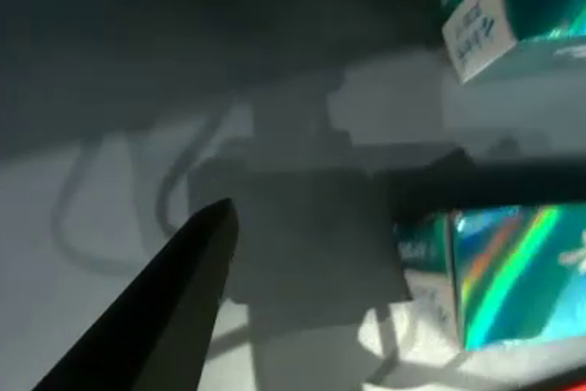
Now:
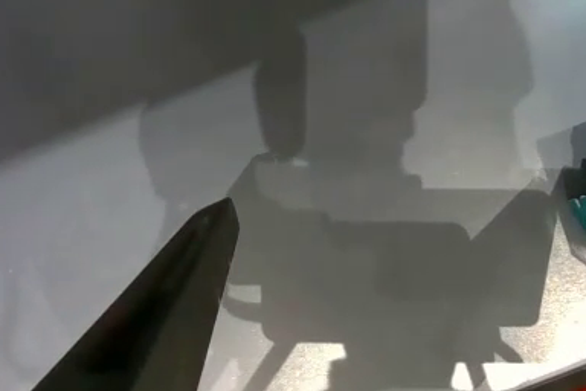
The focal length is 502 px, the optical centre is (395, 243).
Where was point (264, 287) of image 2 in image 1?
hidden
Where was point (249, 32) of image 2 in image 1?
[161, 94]
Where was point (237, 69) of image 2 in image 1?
[146, 127]
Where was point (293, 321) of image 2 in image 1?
hidden
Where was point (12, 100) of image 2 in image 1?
out of view
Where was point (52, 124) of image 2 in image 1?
out of view
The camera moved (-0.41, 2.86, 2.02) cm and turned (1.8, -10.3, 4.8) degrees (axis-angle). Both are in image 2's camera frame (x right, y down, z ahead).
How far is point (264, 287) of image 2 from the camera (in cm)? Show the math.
In image 1: hidden, so can't triangulate
Estimated depth ≈ 16.4 cm
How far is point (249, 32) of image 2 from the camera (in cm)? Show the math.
In image 1: (161, 94)
Lens distortion: small
Corrected for the turn = (161, 94) rotated by (-1.8, 10.3, -4.8) degrees = (255, 135)
Shift in y = 135 − 32 = 103 px
Pixels from centre = 135 − 243 = -108 px
Depth = (focal length × move down − pixels from centre × move ahead) / shift = (502 × 2.86 − (-108) × 2.02) / 103 = (1435.72 − (-218.16)) / 103 = 1653.88 / 103 = 16.1 cm
